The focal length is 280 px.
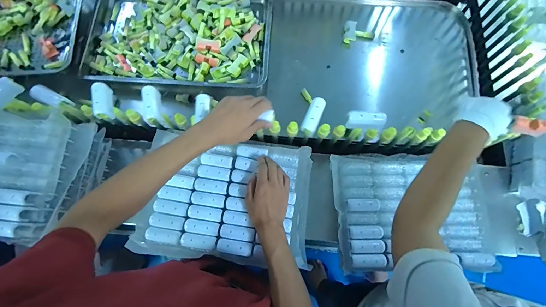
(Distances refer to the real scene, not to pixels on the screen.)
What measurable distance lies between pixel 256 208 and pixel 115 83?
622mm

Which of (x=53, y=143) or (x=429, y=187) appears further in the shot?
(x=53, y=143)

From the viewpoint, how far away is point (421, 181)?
1.637ft

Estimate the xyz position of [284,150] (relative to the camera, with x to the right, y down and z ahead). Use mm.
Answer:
(28, -7, 696)

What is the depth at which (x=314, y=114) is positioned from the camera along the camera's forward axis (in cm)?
57.8

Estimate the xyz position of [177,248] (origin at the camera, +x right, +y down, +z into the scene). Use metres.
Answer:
(-0.214, 0.212, 0.625)

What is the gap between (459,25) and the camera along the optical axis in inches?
37.22

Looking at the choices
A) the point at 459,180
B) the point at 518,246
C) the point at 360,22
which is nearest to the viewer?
the point at 459,180

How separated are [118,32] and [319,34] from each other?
0.726 meters

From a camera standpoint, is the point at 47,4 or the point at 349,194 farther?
the point at 47,4

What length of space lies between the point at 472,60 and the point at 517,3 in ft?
0.564

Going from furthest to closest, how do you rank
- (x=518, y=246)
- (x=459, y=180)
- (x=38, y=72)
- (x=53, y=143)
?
(x=38, y=72)
(x=518, y=246)
(x=53, y=143)
(x=459, y=180)

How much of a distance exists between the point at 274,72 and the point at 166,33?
382mm

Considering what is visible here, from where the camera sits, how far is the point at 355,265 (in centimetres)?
63.4

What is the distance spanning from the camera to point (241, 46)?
90.6 cm

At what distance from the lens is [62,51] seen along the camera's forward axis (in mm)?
876

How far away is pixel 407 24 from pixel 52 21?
4.008 ft

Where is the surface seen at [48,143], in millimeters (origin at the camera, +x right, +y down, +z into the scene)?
(-494, -22, 613)

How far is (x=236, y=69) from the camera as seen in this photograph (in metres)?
0.887

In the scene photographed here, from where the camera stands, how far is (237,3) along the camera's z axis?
3.058 feet

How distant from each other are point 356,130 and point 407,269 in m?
0.335

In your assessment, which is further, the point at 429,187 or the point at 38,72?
the point at 38,72

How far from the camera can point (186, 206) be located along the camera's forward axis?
64.1 centimetres
